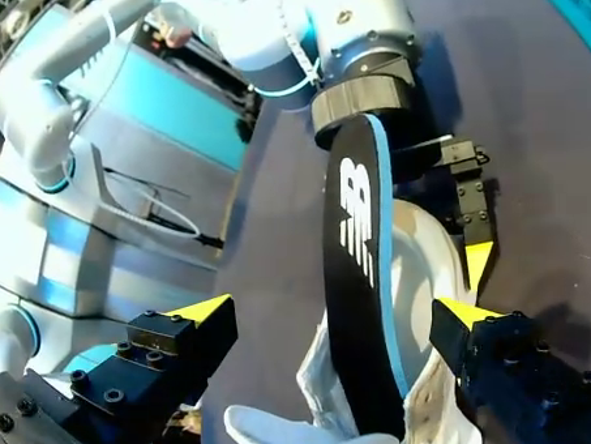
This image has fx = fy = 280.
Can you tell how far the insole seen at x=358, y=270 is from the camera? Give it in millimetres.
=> roughly 124 millimetres
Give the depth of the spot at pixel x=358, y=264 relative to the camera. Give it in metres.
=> roughly 0.124 metres
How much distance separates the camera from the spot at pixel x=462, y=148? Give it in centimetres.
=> roughly 15.4 centimetres
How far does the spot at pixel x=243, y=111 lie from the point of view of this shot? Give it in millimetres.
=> roughly 2625 millimetres
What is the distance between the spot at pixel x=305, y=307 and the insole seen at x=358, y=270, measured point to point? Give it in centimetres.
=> roughly 21.0 centimetres
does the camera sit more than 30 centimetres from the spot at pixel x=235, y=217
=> yes
